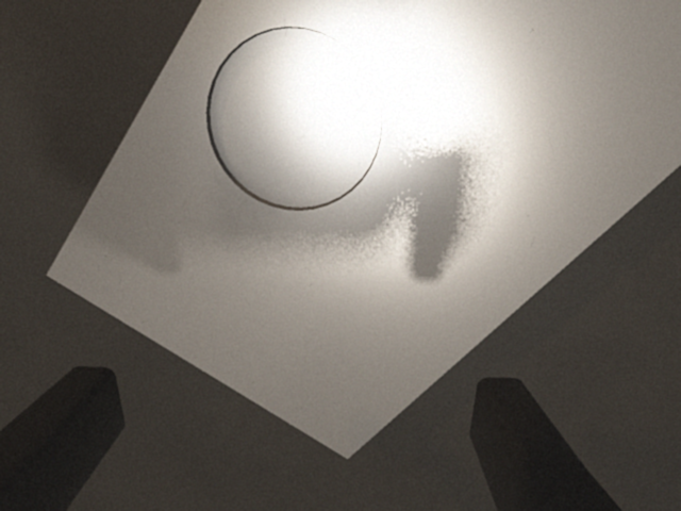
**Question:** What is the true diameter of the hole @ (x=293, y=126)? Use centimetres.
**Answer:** 5 cm

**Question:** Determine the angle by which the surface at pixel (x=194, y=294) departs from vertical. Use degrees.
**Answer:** 90 deg

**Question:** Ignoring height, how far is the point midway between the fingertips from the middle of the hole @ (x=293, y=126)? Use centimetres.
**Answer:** 5 cm

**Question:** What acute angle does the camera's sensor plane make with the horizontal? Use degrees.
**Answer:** 23 deg

